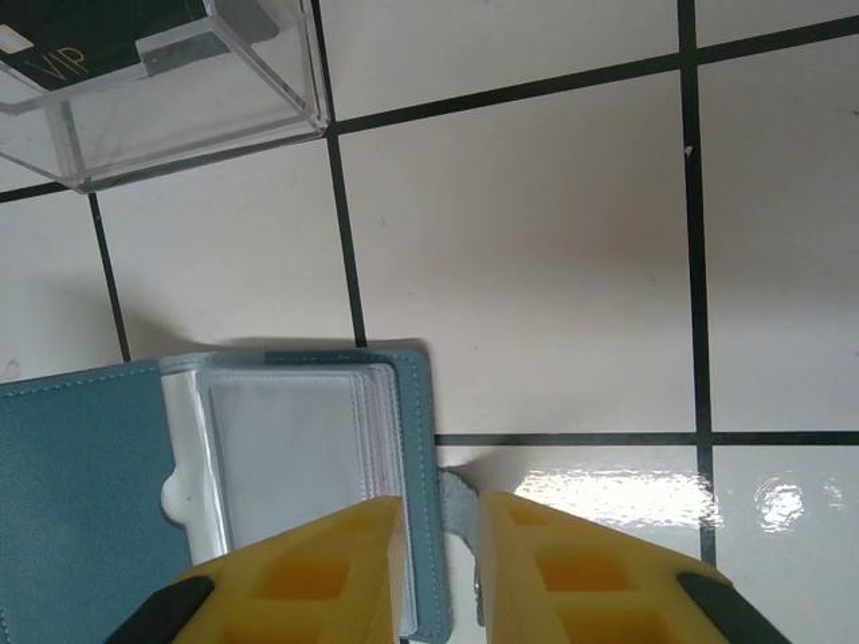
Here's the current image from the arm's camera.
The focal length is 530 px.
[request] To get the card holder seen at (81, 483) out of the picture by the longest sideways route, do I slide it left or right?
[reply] right
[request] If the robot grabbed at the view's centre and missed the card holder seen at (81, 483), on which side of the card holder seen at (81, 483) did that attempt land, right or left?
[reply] right
